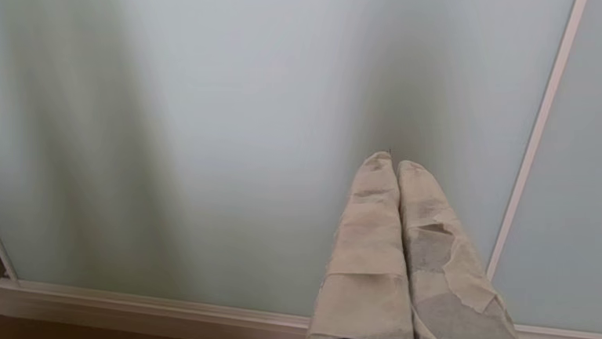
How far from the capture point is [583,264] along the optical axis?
2.389 feet

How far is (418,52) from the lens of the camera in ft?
1.932

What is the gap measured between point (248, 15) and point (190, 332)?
2.020ft

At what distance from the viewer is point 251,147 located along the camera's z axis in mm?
711

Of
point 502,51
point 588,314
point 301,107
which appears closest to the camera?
point 502,51

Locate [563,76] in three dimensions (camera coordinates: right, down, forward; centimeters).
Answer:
(30.8, -10.9, 57.2)

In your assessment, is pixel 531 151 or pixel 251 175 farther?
pixel 251 175

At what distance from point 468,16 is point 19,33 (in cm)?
55.1

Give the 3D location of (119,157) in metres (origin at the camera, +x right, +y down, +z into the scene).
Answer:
(-0.262, -0.016, 0.764)

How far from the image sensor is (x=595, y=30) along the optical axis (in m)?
0.538

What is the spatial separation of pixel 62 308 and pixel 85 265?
12.7 cm

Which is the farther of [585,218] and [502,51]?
[585,218]

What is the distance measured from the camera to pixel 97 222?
0.853m

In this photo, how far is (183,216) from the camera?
0.812m

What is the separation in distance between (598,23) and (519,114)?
0.130 metres

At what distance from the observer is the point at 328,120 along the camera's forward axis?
0.663 metres

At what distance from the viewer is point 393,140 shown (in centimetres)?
66.0

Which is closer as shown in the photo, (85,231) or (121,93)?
(121,93)

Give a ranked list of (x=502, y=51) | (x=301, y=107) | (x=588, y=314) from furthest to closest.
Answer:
(x=588, y=314), (x=301, y=107), (x=502, y=51)

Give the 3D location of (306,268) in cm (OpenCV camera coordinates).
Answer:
(1.0, 16.5, 83.0)

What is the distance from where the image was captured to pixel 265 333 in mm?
925

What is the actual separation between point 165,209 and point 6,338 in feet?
1.480

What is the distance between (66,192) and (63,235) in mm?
103
